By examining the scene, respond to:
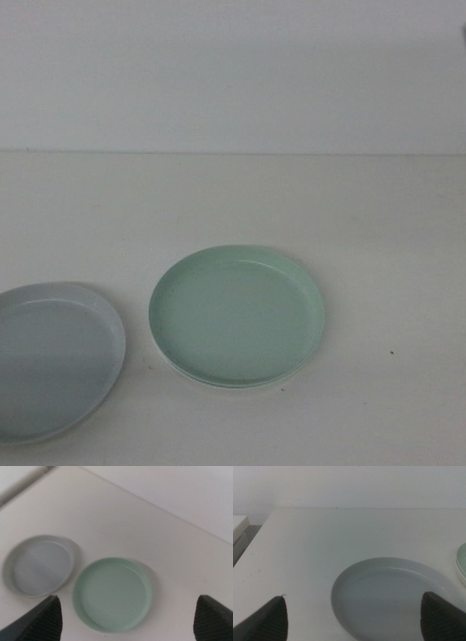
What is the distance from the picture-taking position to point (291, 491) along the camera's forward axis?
58.4cm

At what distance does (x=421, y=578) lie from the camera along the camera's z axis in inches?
13.96

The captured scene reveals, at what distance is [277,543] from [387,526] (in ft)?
0.82

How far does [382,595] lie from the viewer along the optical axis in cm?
32.6

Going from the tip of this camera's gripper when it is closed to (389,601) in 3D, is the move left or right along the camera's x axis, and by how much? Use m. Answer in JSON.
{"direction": "right", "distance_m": 0.055}

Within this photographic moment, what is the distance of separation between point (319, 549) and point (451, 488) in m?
0.40

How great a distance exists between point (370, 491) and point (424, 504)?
6.16 inches

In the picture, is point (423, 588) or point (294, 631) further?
point (423, 588)

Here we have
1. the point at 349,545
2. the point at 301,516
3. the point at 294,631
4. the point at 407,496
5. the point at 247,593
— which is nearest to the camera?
the point at 294,631

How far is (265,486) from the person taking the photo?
1.894ft

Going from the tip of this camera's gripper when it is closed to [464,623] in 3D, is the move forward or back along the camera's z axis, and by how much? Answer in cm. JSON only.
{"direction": "back", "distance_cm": 3.6}

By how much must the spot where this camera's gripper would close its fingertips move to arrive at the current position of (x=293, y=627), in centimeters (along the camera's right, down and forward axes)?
(-7.5, 6.6, 16.3)

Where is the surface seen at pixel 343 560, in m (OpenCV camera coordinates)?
(-0.010, 0.013, 0.402)

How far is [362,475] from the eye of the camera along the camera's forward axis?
56.3cm

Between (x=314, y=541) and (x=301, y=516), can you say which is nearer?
(x=314, y=541)

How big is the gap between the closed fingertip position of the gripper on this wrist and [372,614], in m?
0.19

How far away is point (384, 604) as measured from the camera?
12.29 inches

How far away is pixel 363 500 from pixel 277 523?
0.23 metres

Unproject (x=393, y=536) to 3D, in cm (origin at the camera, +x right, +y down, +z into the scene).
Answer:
(9.5, -3.6, 47.3)

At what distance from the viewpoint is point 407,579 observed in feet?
1.17

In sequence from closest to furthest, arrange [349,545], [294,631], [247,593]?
[294,631] → [247,593] → [349,545]

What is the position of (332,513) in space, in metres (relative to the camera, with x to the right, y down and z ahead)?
(-0.045, -0.105, 0.576)

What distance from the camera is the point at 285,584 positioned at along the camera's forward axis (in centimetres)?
34.9

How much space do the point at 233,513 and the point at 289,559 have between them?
0.33 metres

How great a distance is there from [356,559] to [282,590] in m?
0.14

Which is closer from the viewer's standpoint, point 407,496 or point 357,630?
point 357,630

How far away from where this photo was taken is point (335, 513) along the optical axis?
0.58 m
